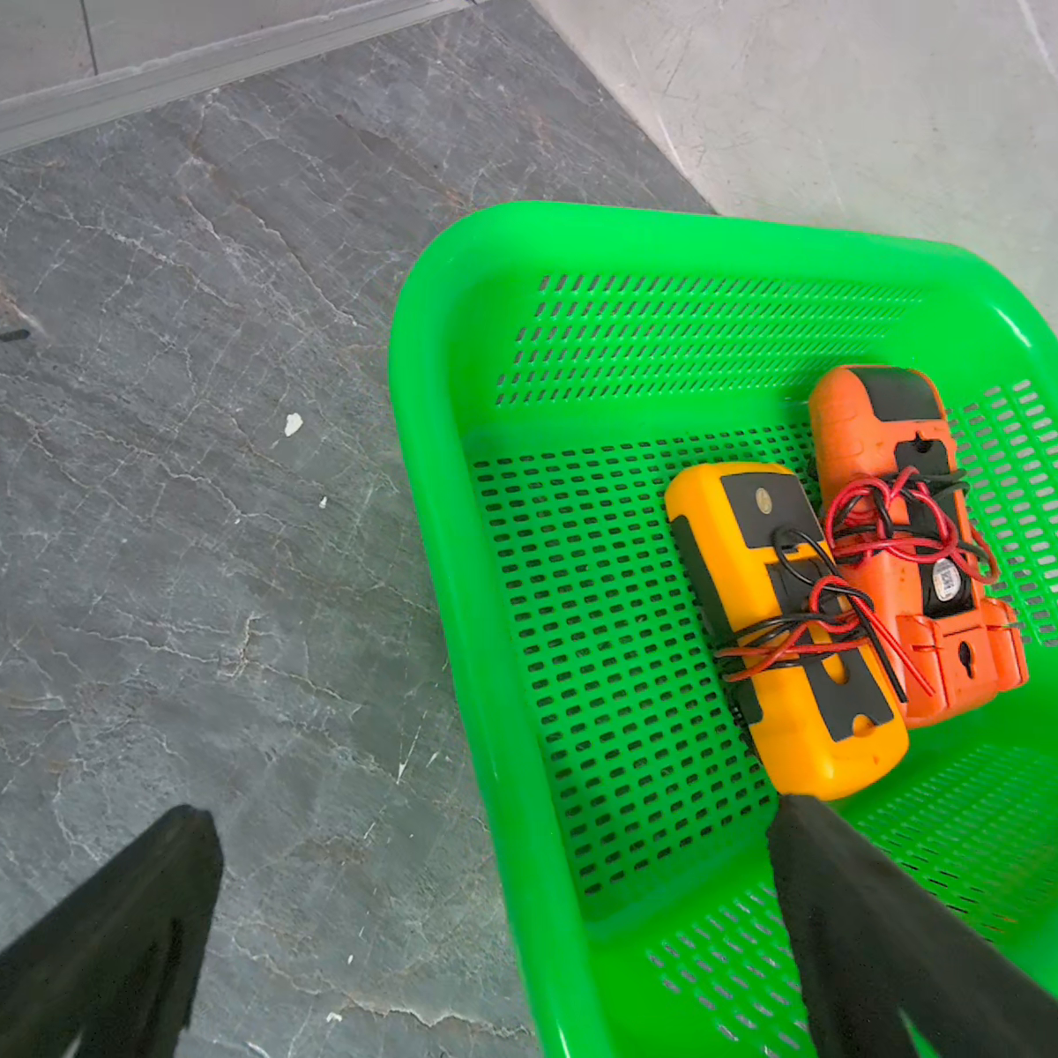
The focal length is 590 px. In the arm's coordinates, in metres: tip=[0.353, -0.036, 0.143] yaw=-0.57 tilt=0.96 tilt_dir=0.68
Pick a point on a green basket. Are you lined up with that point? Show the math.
Green basket: pixel (428, 512)
Spot straight below the gripper: (342, 811)
Offset right in the picture ≈ -0.003 m
Offset up in the picture ≈ 0.067 m
Picture right, in the arm's axes = (cos(yaw), sin(yaw)) = (cos(-0.57), sin(-0.57)) = (0.842, -0.540)
Picture up, in the arm's axes = (-sin(yaw), cos(yaw)) = (0.540, 0.842)
Move = offset right · picture right + offset up · picture up = -0.003 · (0.842, -0.540) + 0.067 · (0.540, 0.842) = (0.034, 0.058) m
Goal = tip + move = (0.353, -0.036) + (0.034, 0.058) = (0.387, 0.022) m
Distance to move = √(0.034² + 0.058²) = 0.067 m
Lined up (within 0.02 m)? 0.067 ≥ 0.02, so no
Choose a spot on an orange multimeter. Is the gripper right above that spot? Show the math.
Orange multimeter: pixel (905, 549)
Spot straight below the gripper: (342, 811)
Offset right in the picture ≈ 0.245 m
Offset up in the picture ≈ 0.103 m
Picture right, in the arm's axes = (cos(yaw), sin(yaw)) = (cos(-0.57), sin(-0.57)) = (0.842, -0.540)
Picture up, in the arm's axes = (-sin(yaw), cos(yaw)) = (0.540, 0.842)
Move = offset right · picture right + offset up · picture up = 0.245 · (0.842, -0.540) + 0.103 · (0.540, 0.842) = (0.262, -0.046) m
Goal = tip + move = (0.353, -0.036) + (0.262, -0.046) = (0.615, -0.082) m
Distance to move = √(0.262² + (-0.046)²) = 0.266 m
Lined up (within 0.02 m)? 0.266 ≥ 0.02, so no
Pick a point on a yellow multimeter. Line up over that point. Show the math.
Yellow multimeter: pixel (786, 642)
Spot straight below the gripper: (342, 811)
Offset right in the picture ≈ 0.160 m
Offset up in the picture ≈ 0.056 m
Picture right, in the arm's axes = (cos(yaw), sin(yaw)) = (cos(-0.57), sin(-0.57)) = (0.842, -0.540)
Picture up, in the arm's axes = (-sin(yaw), cos(yaw)) = (0.540, 0.842)
Move = offset right · picture right + offset up · picture up = 0.160 · (0.842, -0.540) + 0.056 · (0.540, 0.842) = (0.165, -0.039) m
Goal = tip + move = (0.353, -0.036) + (0.165, -0.039) = (0.518, -0.075) m
Distance to move = √(0.165² + (-0.039)²) = 0.170 m
Lined up already (within 0.02 m)? 0.170 ≥ 0.02, so no
